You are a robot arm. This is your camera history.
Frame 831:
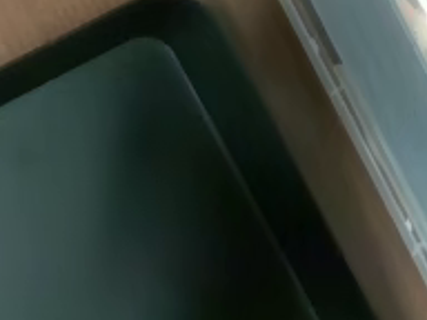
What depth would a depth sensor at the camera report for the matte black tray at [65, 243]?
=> 295 mm
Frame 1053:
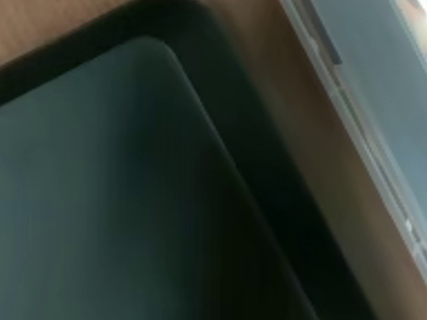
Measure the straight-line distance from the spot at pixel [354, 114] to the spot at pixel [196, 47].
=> 83 mm
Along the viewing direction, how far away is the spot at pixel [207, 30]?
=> 302 mm
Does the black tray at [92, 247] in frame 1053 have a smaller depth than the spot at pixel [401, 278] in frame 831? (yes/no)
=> yes
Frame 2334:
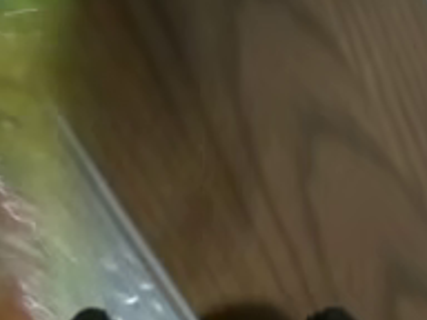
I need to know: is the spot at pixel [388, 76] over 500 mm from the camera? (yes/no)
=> no
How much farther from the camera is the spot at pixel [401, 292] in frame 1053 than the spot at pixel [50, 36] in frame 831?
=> 47 mm
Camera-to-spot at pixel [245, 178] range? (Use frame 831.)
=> 320 mm
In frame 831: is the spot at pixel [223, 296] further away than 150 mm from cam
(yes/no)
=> yes
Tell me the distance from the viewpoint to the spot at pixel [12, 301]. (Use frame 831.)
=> 288 mm
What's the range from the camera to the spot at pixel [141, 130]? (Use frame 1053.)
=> 306 mm
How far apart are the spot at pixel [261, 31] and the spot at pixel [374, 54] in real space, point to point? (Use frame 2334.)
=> 73 mm
